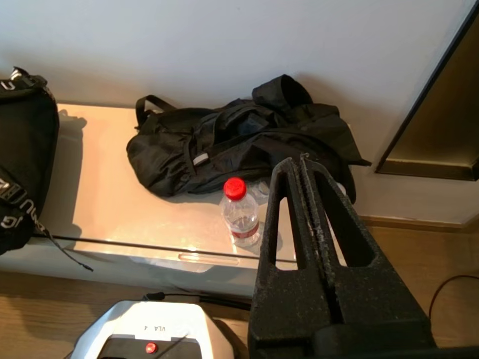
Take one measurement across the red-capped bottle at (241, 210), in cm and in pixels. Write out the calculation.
Real span ~ 6.1 cm
Opposite edges: (224, 218), (258, 204)
Span in the image = sqrt((258 - 224)**2 + (218 - 204)**2) = 37 px
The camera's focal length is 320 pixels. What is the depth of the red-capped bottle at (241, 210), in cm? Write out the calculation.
Distance = focal length * real span / span in the image = 320 * 6.1 / 37 = 52.8 cm
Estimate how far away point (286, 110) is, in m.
0.635
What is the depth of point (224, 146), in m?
0.651
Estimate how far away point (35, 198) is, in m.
0.596
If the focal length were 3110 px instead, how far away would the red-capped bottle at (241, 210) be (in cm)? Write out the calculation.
Distance = focal length * real span / span in the image = 3110 * 6.1 / 37 = 512.7 cm
